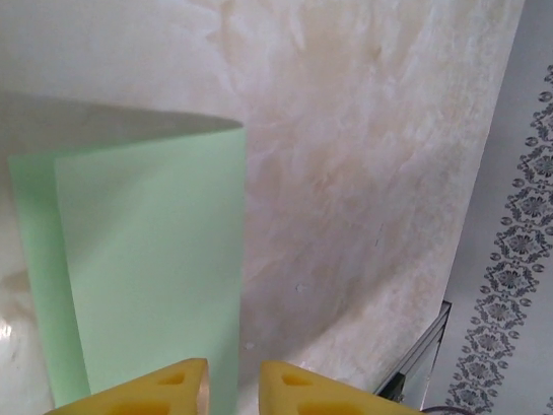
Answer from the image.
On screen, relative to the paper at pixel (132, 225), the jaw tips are lower.
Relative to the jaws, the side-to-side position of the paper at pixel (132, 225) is 3.7 centimeters left.
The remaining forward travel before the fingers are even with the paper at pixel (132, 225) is 6.4 centimeters.
